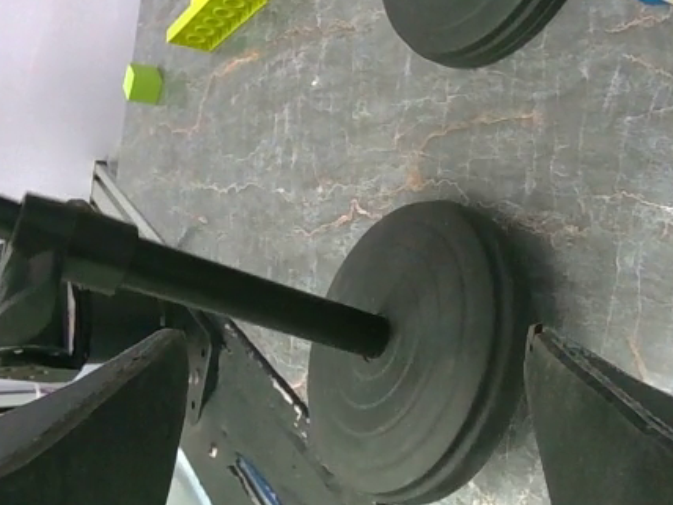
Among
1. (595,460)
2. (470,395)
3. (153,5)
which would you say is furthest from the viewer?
(153,5)

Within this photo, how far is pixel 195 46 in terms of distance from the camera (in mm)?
491

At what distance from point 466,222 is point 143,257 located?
110 mm

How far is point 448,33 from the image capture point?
0.834 feet

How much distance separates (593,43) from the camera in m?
0.22

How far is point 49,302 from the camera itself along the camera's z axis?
0.19 metres

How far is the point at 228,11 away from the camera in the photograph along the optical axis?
440mm

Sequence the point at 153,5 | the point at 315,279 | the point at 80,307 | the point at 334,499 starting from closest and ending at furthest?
the point at 334,499
the point at 315,279
the point at 80,307
the point at 153,5

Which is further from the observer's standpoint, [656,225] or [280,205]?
[280,205]

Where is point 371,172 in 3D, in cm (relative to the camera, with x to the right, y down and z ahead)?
(1.7, -3.7, 31.8)

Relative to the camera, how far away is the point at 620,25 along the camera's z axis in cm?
20.8

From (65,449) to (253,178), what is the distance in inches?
13.65

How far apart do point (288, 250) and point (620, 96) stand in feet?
0.71

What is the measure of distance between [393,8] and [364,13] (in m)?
0.05

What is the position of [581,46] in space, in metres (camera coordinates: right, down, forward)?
(0.080, -0.068, 0.221)

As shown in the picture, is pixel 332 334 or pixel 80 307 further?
pixel 80 307

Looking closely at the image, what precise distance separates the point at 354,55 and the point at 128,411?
259 mm

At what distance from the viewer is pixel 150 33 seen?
624 millimetres

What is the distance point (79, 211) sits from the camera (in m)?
0.20

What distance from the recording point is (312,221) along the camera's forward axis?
0.36 m

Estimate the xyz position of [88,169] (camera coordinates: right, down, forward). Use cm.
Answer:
(-27.4, -9.2, 76.5)

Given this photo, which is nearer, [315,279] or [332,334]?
[332,334]

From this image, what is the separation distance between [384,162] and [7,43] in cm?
53.5
